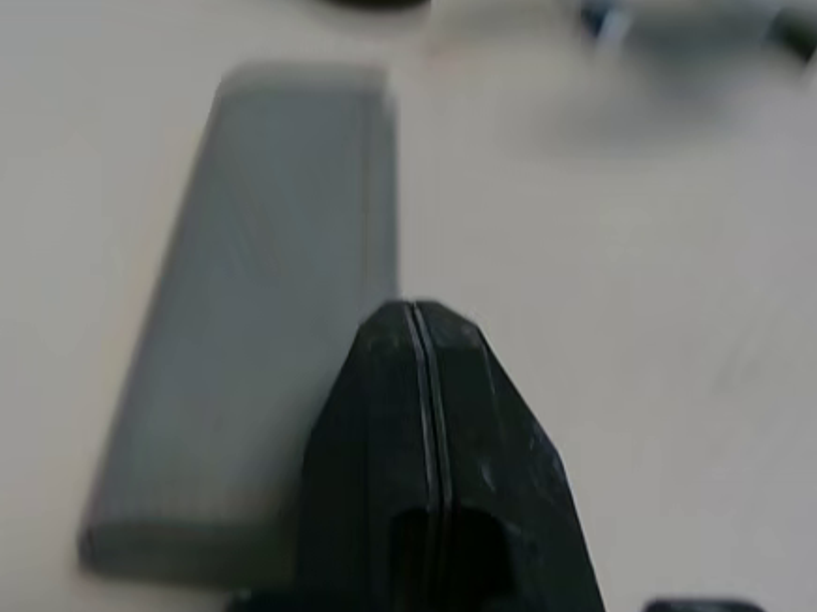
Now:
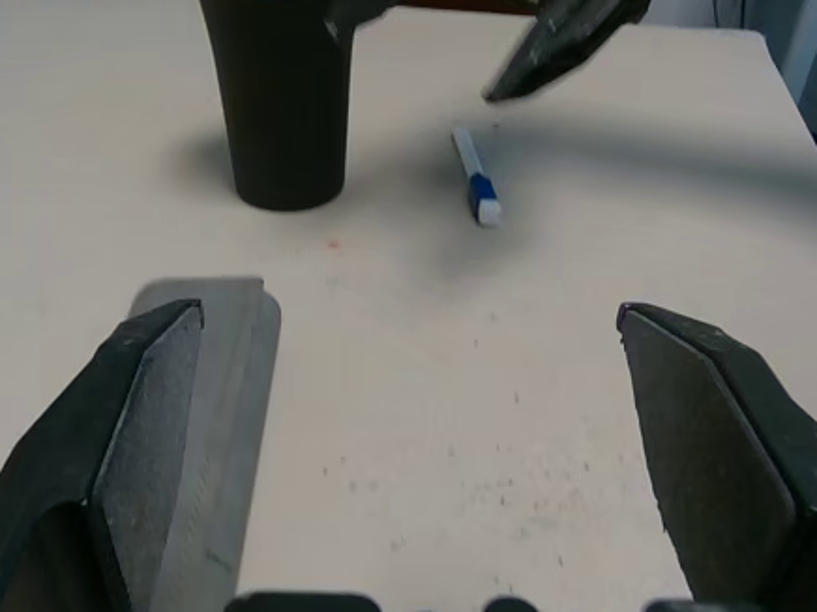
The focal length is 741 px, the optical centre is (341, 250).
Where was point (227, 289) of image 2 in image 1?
[348, 78]
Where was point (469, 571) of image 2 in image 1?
[669, 423]
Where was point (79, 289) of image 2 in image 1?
[133, 79]
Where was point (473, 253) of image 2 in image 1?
[600, 71]
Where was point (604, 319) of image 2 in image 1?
[768, 151]
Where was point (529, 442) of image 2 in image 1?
[709, 281]
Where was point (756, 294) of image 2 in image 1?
out of view
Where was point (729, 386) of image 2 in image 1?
on the gripper
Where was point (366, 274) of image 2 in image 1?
[479, 84]
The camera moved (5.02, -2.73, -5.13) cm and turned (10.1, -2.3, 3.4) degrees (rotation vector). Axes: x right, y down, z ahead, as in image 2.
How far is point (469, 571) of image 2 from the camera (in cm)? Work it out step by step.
Match in image 1: (669, 423)
Lens distortion: small
With the camera's turn undone = (669, 423) rotated by (-10.1, 2.3, -3.4) degrees = (740, 550)
Shift in x = 740 - 469 = 271 px
Pixels from centre = 740 - 341 = 399 px
Depth = (focal length × move right - pixels from centre × move ahead) / shift = (741 × 5.02 - 399 × (-5.13)) / 271 = (3719.82 - (-2046.87)) / 271 = 5766.69 / 271 = 21.3 cm
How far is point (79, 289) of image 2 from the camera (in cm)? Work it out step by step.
Match in image 1: (133, 79)
Lens distortion: small
With the camera's turn undone = (133, 79) rotated by (-10.1, 2.3, -3.4) degrees = (164, 225)
Shift in x = 164 - 79 = 85 px
Pixels from centre = 164 - 341 = -177 px
Depth = (focal length × move right - pixels from centre × move ahead) / shift = (741 × 5.02 - (-177) × (-5.13)) / 85 = (3719.82 - 908.01) / 85 = 2811.81 / 85 = 33.1 cm
